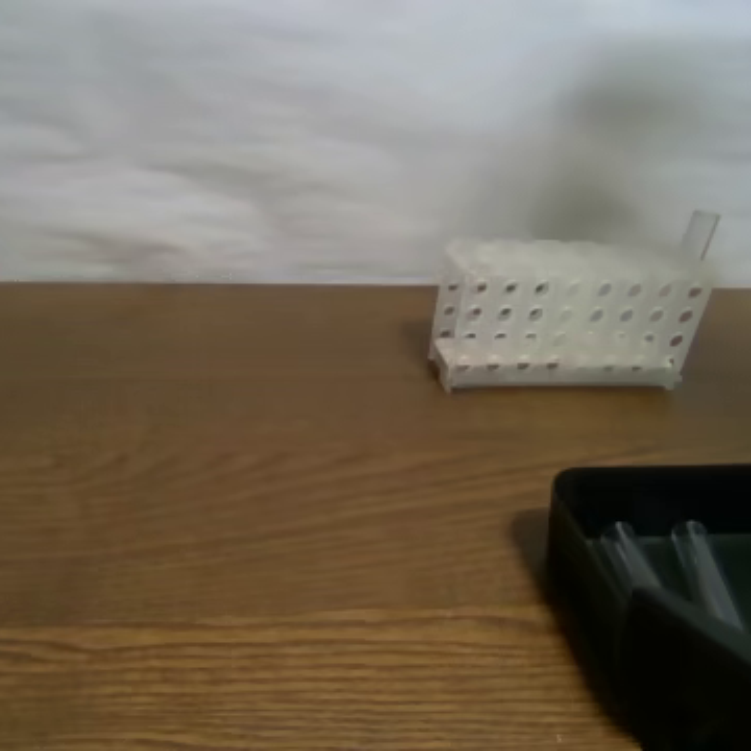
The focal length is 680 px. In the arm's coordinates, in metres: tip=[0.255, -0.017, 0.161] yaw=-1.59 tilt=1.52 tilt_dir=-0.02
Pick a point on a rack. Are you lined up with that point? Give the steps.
Rack: pixel (570, 320)
Going straight down, the gripper lands: below the image
Gap right in the image ≈ 0.182 m
Gap up in the image ≈ 0.373 m
Image right, in the arm's axes = (cos(yaw), sin(yaw)) = (cos(-1.59), sin(-1.59)) = (-0.019, -1.000)
Image up, in the arm's axes = (-sin(yaw), cos(yaw)) = (1.000, -0.019)
Move = gap right · image right + gap up · image up = 0.182 · (-0.019, -1.000) + 0.373 · (1.000, -0.019) = (0.370, -0.189) m
New position = tip + move = (0.255, -0.017) + (0.370, -0.189) = (0.625, -0.206) m
Length of the move = √(0.370² + (-0.189)²) = 0.415 m
Lined up (within 0.02 m)? 0.415 ≥ 0.02, so no
